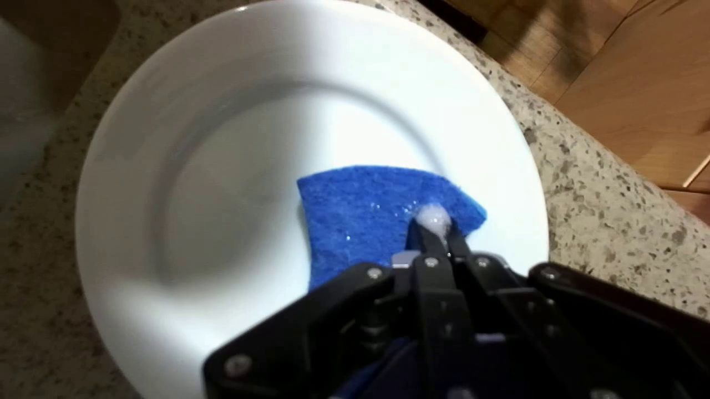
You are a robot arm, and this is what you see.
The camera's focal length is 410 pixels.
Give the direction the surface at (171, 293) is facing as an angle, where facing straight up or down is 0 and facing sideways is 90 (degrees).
19
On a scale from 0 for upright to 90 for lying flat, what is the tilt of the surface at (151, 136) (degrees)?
72
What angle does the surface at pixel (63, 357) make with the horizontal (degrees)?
0
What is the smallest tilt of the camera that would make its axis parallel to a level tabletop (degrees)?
84
